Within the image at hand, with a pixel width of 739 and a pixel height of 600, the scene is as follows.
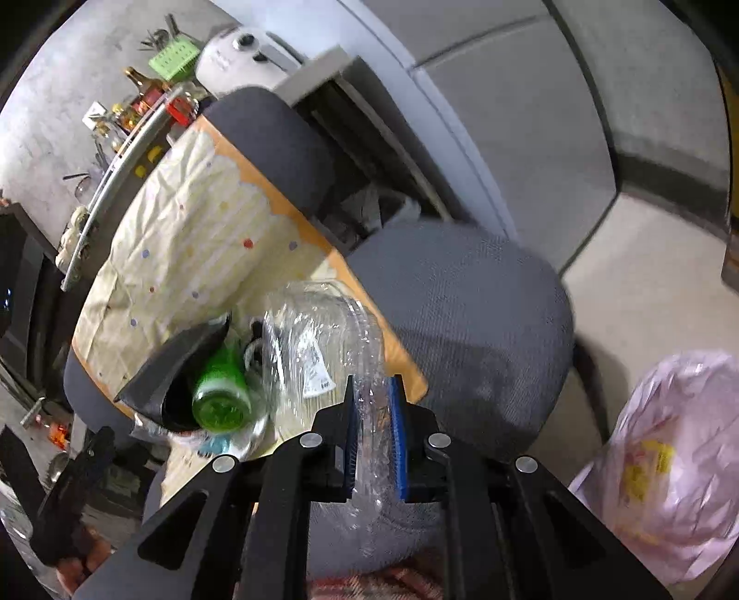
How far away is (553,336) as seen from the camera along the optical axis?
0.471 ft

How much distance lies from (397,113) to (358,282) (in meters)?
0.431

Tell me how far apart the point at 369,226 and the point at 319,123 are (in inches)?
17.34

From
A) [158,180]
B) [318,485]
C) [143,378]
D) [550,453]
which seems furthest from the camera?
[550,453]

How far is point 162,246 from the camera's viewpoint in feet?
1.183

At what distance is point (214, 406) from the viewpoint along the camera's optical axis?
25.4 centimetres

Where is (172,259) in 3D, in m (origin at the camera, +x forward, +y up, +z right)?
(0.369, 0.089, -0.321)

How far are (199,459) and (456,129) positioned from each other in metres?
0.674

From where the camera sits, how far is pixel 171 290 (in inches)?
15.09

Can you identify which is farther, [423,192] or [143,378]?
[423,192]

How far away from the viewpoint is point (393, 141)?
0.505 meters

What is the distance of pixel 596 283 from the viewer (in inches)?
22.32

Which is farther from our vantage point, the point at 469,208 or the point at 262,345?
the point at 469,208

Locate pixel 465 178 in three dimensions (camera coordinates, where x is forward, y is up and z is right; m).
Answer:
(0.532, 0.288, 0.196)

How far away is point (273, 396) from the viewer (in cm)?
27.7

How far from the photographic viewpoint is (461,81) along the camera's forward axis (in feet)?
1.104

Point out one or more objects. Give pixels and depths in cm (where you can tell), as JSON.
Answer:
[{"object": "green bottle", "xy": [221, 392], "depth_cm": 25.8}, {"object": "grey chair", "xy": [462, 315], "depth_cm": 19.6}, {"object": "pink trash bag", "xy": [665, 461]}]

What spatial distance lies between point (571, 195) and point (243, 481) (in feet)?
2.580
